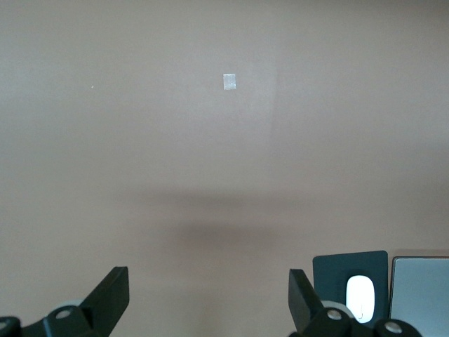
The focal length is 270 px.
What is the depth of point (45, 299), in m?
0.619
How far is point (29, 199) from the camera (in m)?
0.587
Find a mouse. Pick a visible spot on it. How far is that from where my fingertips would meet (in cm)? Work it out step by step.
Where the fingertips would meet: pixel (209, 274), depth ≈ 16.4 cm
Mouse: pixel (360, 303), depth ≈ 58.7 cm
Ahead = object depth - fingertip depth = 58.7 - 16.4 = 42.3 cm
Right of the fingertips ≈ 30.3 cm
Down from the fingertips ≈ 22.5 cm
Distance = √(ahead² + right² + down²) = √(42.3² + 30.3² + 22.5²) = 56.7 cm
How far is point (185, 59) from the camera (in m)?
0.538
